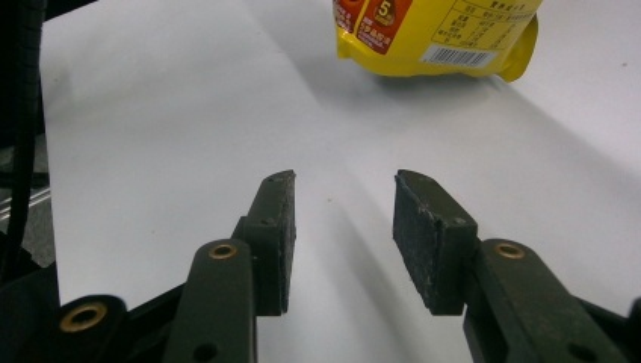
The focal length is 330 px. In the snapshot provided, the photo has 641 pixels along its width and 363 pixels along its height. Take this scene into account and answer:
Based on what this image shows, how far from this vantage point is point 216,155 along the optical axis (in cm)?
18.2

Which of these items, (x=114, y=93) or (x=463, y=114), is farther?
(x=114, y=93)

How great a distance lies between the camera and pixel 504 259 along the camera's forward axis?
0.067 meters

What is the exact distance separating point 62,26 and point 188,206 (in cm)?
24.9

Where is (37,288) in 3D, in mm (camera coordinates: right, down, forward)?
(-147, 56, 170)

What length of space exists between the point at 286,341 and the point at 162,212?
0.091 m

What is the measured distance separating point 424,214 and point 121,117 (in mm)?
209

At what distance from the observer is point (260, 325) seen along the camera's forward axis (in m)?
0.129

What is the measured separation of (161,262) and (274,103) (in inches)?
4.20

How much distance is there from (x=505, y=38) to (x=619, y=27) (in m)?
0.107

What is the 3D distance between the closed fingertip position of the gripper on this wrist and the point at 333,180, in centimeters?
5.0

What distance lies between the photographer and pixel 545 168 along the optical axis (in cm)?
14.8

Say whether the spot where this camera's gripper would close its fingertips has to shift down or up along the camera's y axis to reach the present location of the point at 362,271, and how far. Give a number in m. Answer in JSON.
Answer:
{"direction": "down", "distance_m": 0.031}

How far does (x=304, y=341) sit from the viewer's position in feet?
0.406

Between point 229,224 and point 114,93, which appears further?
point 114,93

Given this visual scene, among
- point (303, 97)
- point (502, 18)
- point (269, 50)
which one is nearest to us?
point (502, 18)

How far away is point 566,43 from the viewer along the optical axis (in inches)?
7.45

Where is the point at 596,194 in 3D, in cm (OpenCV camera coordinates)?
(11.7, 0.6, 13.8)

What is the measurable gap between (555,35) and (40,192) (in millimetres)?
1330

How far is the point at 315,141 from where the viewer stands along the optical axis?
0.581 feet

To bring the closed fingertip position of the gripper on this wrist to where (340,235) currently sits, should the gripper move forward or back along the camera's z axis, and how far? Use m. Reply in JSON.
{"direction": "forward", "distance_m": 0.033}

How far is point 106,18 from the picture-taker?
0.285 meters

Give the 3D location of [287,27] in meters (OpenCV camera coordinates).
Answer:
(-0.023, -0.111, 0.238)

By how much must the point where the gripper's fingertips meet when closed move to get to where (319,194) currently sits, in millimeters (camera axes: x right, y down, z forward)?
(-9, 0, 46)

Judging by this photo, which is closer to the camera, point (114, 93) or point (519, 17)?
point (519, 17)

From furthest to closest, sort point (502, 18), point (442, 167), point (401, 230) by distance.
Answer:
point (442, 167) → point (502, 18) → point (401, 230)

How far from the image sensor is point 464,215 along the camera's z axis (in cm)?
7.5
